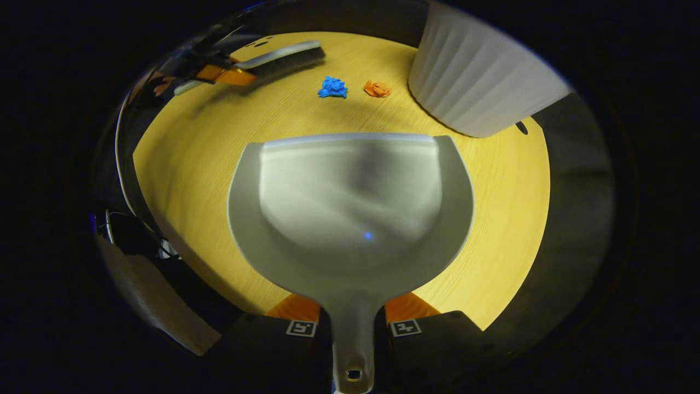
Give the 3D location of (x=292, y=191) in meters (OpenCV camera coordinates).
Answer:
(-0.056, -0.010, 0.163)

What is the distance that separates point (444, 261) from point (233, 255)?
0.239 m

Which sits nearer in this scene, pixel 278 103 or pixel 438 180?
pixel 438 180

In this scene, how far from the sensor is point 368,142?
158mm

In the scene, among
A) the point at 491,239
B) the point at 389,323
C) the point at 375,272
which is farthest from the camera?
the point at 491,239

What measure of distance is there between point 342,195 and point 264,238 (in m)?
0.084

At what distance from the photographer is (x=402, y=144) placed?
15.6cm

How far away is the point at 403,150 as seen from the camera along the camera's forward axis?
15.8 cm

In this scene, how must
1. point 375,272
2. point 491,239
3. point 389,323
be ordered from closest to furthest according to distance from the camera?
point 389,323 → point 375,272 → point 491,239

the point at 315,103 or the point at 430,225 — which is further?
the point at 315,103

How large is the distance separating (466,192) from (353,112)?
0.188 m

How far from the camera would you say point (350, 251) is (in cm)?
14.8

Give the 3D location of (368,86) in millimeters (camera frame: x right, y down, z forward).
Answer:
(25, -193, 206)

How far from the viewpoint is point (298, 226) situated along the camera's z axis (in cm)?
15.6

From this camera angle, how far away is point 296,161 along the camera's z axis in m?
0.165

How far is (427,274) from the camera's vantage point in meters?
0.105

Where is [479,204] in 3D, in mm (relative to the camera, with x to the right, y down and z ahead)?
(176, 6, 192)

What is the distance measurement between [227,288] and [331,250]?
0.619ft

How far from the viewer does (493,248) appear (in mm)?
181

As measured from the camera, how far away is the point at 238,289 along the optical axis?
176 mm

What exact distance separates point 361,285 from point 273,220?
10.5 cm

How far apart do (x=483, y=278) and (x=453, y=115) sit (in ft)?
0.857

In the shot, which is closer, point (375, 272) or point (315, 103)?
point (375, 272)
